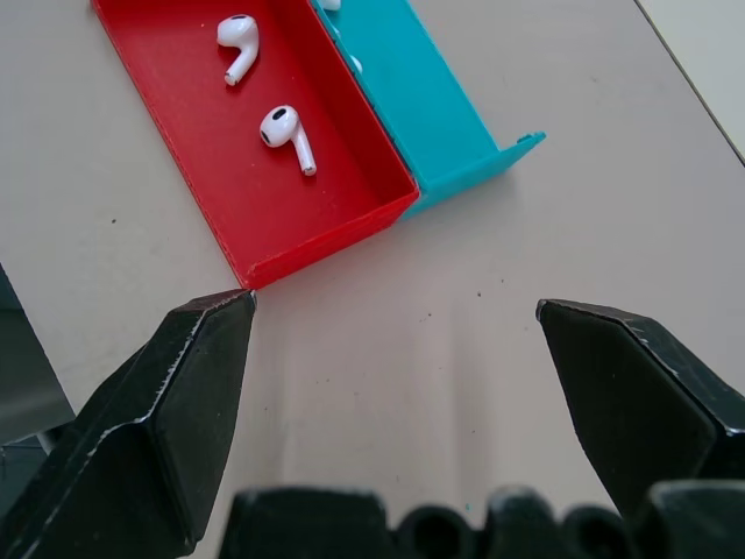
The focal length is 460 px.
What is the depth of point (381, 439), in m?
0.179
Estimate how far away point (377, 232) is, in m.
0.204
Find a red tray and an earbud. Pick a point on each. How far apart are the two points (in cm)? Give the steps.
Red tray: pixel (275, 218), depth ≈ 18.9 cm
Earbud: pixel (281, 125), depth ≈ 19.2 cm
Offset in the image plane ≈ 4.0 cm
Depth offset = 19.2 − 18.9 = 0.3 cm
Total distance = √(offset in the image plane² + depth offset²) = √(4.0² + 0.3²) = 4.0 cm
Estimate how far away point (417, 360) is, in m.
0.191
